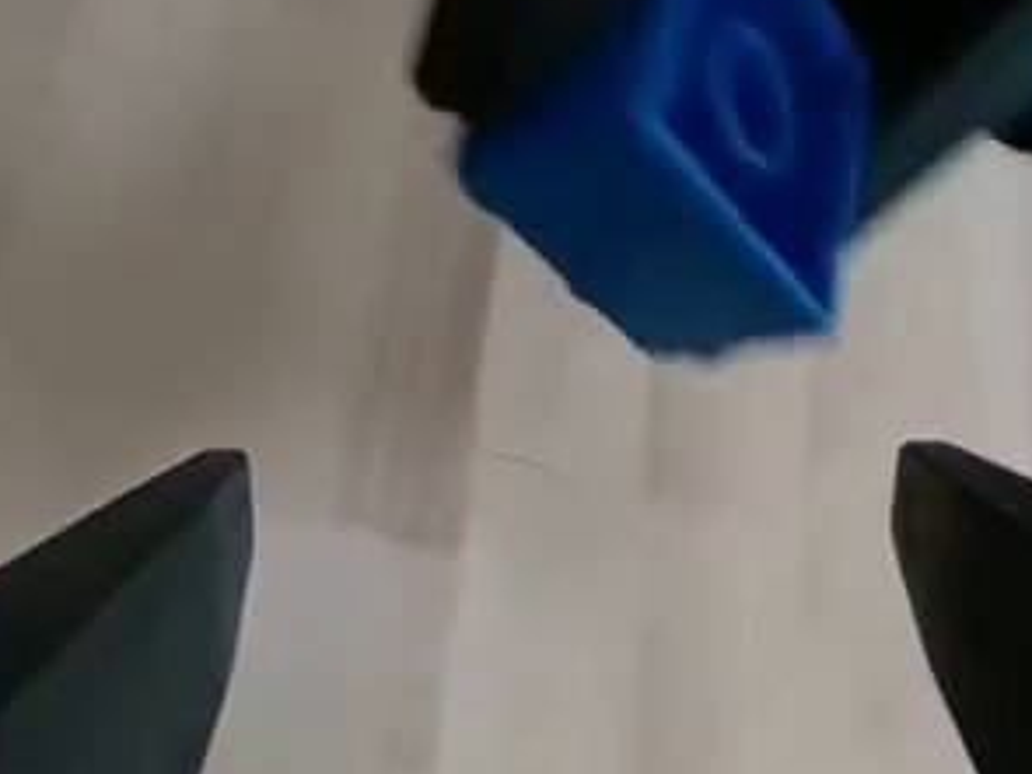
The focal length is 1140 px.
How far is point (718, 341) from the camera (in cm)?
10.4
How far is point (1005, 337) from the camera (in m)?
0.337
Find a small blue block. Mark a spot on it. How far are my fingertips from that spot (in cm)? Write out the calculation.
Where the fingertips would meet: pixel (575, 494), depth ≈ 10.9 cm
Small blue block: pixel (673, 176), depth ≈ 8.6 cm
Ahead = object depth - fingertip depth = 8.6 - 10.9 = -2.3 cm
Right of the fingertips ≈ 0.5 cm
Down from the fingertips ≈ -2.8 cm
Straight-line distance = sqrt(ahead^2 + right^2 + down^2) = sqrt((-2.3)^2 + 0.5^2 + (-2.8)^2) = 3.7 cm
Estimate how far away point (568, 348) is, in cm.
24.5
